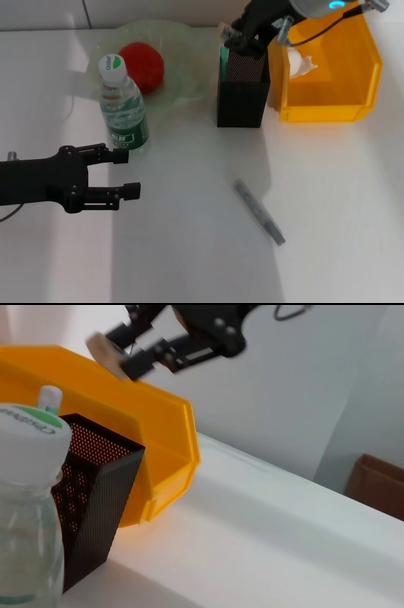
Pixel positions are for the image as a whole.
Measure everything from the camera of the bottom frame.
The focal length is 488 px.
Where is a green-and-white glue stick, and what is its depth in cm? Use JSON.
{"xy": [49, 397], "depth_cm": 32.6}
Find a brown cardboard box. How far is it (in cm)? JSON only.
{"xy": [394, 496], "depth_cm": 248.9}
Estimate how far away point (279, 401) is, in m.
0.869
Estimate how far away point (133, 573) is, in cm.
41.2
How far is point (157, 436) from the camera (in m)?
0.547
